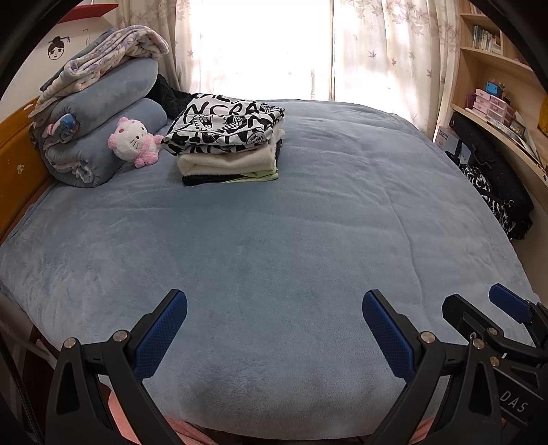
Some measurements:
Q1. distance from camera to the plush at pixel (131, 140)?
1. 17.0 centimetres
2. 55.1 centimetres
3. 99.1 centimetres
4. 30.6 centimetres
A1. 2.

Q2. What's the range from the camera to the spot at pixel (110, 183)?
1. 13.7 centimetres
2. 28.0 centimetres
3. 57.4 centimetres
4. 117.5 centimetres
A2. 3.

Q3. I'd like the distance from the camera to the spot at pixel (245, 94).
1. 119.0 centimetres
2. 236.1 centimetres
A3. 1.

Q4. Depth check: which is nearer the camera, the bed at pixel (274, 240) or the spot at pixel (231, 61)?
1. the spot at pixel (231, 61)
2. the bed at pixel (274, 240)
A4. 2.

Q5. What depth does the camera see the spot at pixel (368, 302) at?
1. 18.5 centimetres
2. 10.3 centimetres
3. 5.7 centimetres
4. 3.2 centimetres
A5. 2.

